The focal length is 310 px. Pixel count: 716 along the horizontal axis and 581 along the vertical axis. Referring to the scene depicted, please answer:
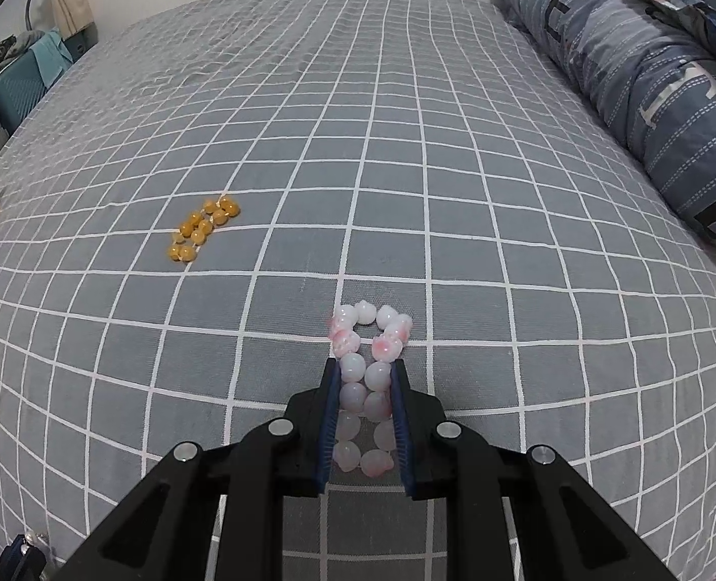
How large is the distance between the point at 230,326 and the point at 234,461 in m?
0.105

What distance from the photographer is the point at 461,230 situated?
7.65 inches

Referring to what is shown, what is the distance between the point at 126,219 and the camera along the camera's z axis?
7.77 inches

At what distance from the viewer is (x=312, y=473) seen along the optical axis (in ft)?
0.211

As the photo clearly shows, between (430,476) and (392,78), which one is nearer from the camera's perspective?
(430,476)

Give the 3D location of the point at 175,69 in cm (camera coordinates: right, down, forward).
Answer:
(-33.3, -39.7, 38.2)

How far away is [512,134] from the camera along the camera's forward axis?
271 mm

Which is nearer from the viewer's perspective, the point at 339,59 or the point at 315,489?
the point at 315,489

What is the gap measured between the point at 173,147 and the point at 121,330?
19.7 centimetres

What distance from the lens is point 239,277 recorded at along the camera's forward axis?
17.2cm

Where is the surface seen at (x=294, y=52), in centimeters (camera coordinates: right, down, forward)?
(-10.5, -37.8, 38.3)

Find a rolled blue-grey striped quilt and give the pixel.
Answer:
[638, 95]

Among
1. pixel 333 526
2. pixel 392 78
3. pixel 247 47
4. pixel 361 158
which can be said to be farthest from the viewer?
pixel 247 47

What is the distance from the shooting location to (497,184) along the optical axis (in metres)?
0.222

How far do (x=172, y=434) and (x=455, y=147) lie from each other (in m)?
0.296

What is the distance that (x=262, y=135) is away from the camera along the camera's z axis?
25.1 cm

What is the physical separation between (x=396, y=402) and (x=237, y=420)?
0.084 m

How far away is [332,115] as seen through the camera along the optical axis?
0.895ft
